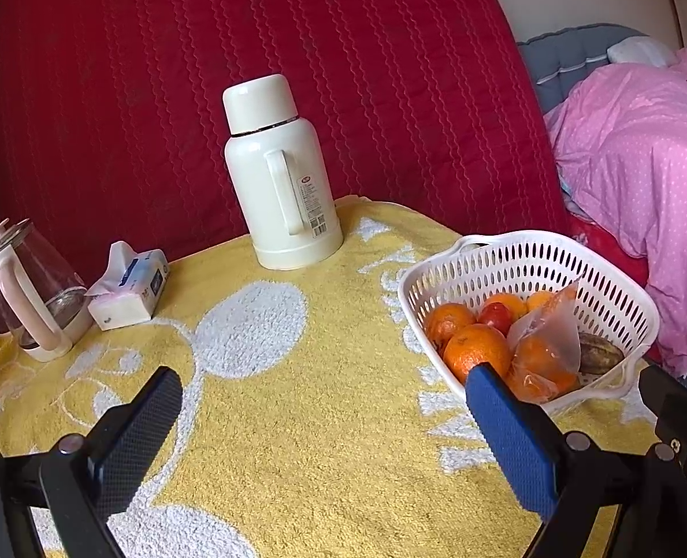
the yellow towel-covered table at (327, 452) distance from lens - 230 millimetres
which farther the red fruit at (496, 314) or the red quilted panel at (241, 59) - the red quilted panel
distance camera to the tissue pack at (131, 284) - 416 millimetres
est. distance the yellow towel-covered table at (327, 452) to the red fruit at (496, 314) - 155 millimetres
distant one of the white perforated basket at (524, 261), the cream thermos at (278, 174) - the cream thermos
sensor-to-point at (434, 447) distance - 214 millimetres
